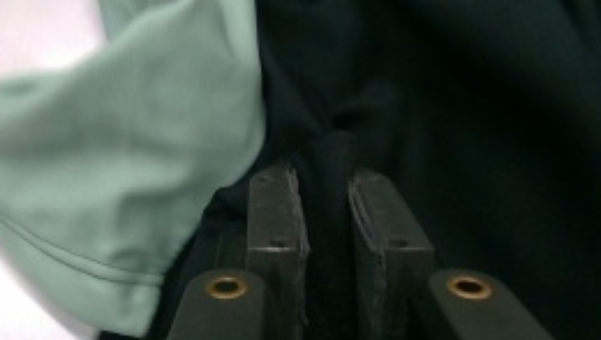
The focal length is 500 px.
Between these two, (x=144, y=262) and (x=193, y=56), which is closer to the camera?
(x=144, y=262)

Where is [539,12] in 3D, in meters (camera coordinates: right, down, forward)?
(0.064, -0.042, 0.138)

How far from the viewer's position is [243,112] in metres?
0.14

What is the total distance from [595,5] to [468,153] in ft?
0.30

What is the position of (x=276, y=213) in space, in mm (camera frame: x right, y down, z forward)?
(-4, 7, 85)

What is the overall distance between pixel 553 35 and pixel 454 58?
0.084ft

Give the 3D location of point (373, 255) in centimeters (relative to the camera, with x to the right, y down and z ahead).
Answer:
(1.1, 1.3, 7.6)

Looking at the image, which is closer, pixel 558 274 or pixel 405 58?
pixel 558 274

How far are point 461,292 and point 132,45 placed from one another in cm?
10.3

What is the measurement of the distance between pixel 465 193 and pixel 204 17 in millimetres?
85

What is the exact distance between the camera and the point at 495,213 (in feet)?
0.38

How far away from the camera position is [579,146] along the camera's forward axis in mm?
117

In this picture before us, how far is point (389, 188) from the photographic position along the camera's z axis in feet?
0.30

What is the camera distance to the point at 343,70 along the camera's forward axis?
0.15 meters

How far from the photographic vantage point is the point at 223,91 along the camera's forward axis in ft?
0.44

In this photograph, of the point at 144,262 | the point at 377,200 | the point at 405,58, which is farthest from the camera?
the point at 405,58

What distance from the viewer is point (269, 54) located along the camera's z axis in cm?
14.7

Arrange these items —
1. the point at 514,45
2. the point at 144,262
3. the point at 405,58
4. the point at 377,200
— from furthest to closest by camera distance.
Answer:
the point at 405,58
the point at 514,45
the point at 144,262
the point at 377,200

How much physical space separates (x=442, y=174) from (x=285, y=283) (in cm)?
6.5

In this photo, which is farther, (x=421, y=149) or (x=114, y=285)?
(x=421, y=149)

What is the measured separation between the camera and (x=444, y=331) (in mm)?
63

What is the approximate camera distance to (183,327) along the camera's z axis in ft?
0.20

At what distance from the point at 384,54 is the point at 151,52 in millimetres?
71
